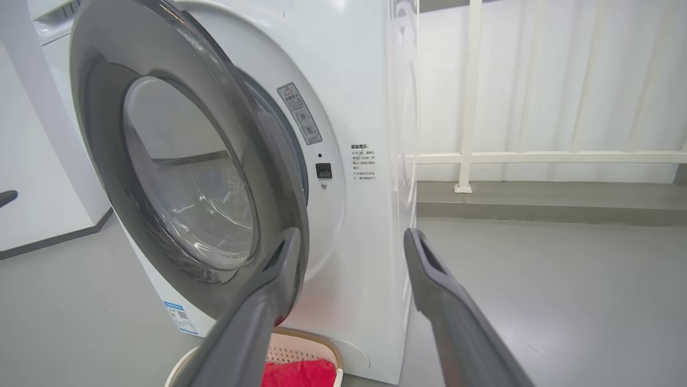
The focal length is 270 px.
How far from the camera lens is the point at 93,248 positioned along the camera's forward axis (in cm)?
127.9

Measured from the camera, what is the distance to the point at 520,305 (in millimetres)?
674

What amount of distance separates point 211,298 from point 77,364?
556 millimetres

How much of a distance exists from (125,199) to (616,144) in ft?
5.087

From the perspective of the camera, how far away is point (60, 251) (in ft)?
4.272

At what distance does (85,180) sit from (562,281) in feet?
7.309

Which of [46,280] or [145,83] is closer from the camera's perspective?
[145,83]

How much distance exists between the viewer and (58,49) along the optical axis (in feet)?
1.435

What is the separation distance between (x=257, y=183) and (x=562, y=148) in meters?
1.233

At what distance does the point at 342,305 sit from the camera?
443 mm

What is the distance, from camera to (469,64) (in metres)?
0.909

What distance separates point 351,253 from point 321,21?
302 mm

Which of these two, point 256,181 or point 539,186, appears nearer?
point 256,181

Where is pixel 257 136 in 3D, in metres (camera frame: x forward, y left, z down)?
(0.235, 0.073, -0.050)

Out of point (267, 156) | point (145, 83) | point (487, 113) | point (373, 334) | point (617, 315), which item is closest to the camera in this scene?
point (267, 156)

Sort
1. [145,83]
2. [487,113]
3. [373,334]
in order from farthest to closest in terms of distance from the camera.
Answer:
[487,113] > [373,334] > [145,83]

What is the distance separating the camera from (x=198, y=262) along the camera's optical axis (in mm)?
494

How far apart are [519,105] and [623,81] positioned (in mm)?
344

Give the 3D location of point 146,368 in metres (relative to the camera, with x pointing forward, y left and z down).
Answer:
(0.626, 0.473, 0.435)

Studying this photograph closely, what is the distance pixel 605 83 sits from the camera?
0.884 m

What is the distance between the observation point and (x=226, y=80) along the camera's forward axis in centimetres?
22.6

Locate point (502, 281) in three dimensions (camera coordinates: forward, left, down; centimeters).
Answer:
(76.3, -48.6, 26.5)

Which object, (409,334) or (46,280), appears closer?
(409,334)
